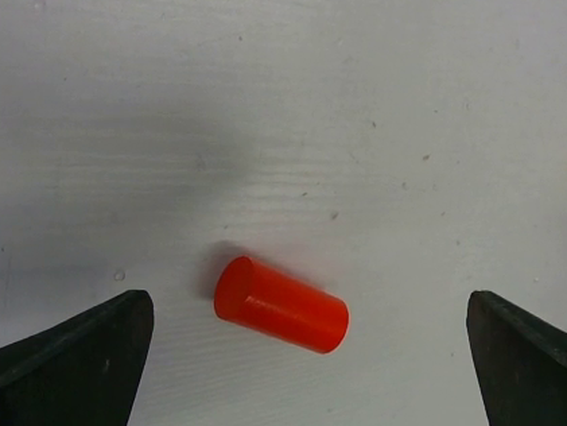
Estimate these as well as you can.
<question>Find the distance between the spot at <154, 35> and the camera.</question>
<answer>17 centimetres.</answer>
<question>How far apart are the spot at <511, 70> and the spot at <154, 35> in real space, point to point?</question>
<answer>I get 16 centimetres.</answer>
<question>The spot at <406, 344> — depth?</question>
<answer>Looks like 26 centimetres.</answer>
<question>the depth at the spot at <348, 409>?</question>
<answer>Looks like 25 centimetres.</answer>
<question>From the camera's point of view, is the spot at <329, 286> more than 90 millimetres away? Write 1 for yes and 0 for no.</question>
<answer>1</answer>
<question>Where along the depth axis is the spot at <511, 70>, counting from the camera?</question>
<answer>Approximately 23 centimetres.</answer>
